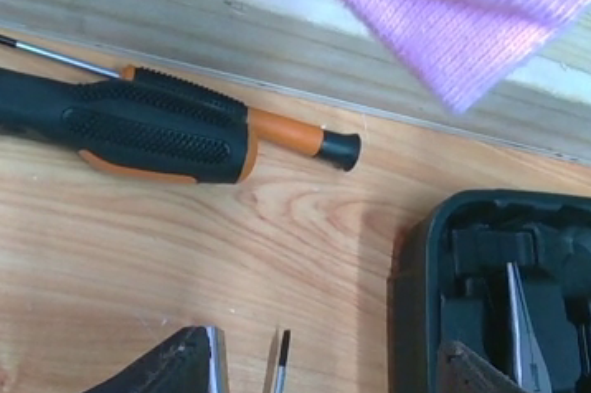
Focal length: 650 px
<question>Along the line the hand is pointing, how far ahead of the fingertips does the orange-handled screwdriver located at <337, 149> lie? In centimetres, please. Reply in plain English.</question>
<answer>Measured along the approach axis, the fingertips are short of the orange-handled screwdriver located at <337, 149> by 11.9 cm.</answer>
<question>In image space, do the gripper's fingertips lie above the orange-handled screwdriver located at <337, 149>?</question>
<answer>No.</answer>
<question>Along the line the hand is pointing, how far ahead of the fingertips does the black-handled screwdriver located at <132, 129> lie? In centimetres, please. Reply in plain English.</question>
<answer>Measured along the approach axis, the fingertips are short of the black-handled screwdriver located at <132, 129> by 8.1 cm.</answer>
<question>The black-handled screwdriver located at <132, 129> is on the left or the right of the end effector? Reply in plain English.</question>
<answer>The black-handled screwdriver located at <132, 129> is positioned to the gripper's left.</answer>
